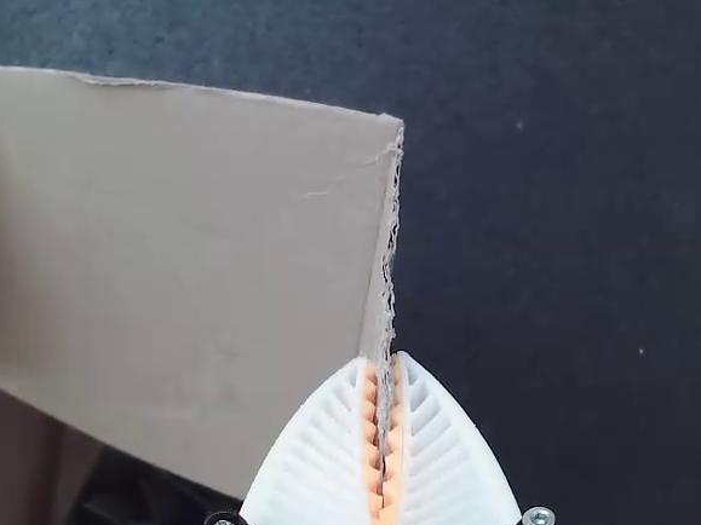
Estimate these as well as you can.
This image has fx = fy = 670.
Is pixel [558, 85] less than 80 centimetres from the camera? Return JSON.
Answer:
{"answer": true}
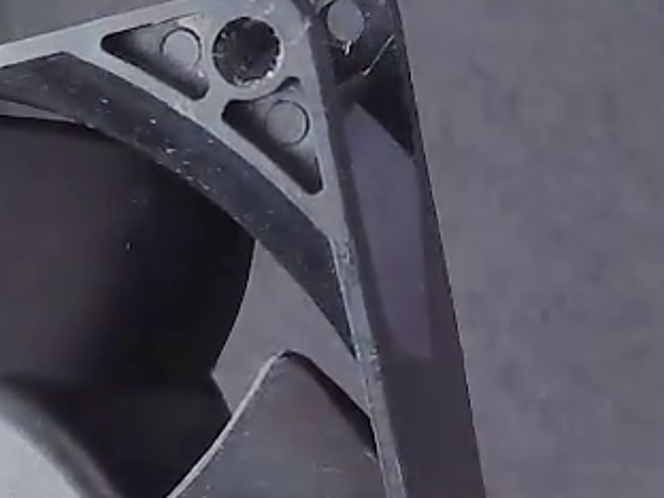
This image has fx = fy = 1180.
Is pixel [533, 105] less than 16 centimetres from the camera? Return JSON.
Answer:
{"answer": false}
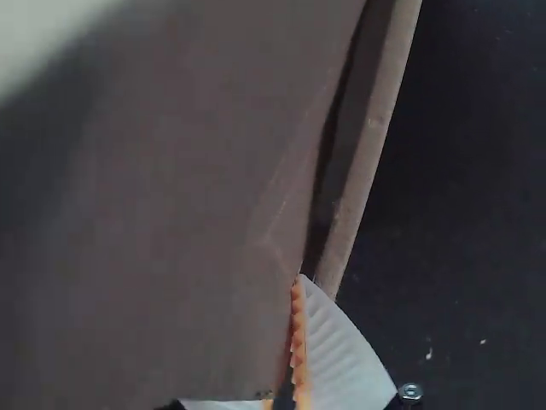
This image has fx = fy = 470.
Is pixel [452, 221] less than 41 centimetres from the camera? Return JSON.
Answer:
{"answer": true}
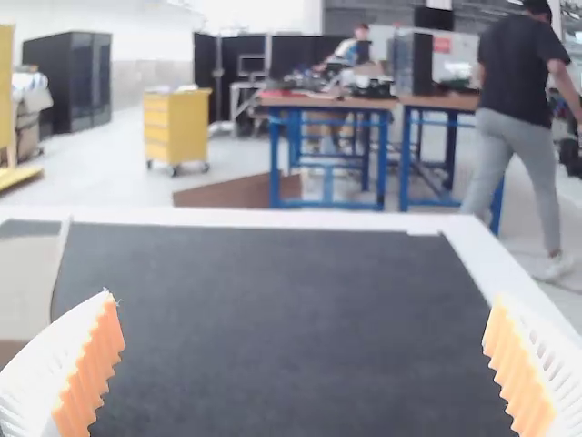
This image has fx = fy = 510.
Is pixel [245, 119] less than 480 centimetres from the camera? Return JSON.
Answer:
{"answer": false}
